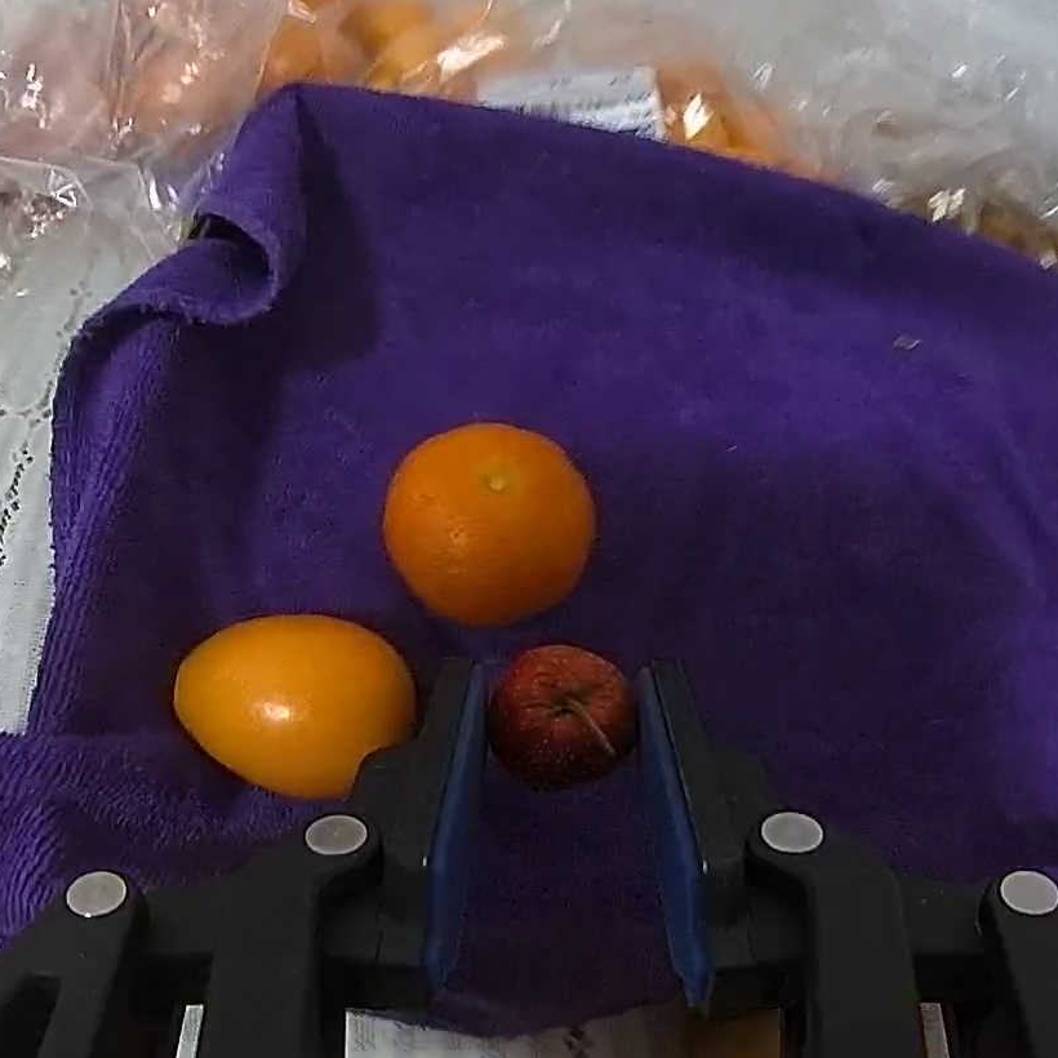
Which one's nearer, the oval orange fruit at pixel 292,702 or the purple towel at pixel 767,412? the oval orange fruit
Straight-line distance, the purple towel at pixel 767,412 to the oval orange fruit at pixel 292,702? about 14.6 centimetres
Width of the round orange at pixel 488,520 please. about 4.0 centimetres
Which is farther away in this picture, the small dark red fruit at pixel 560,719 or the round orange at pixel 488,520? the round orange
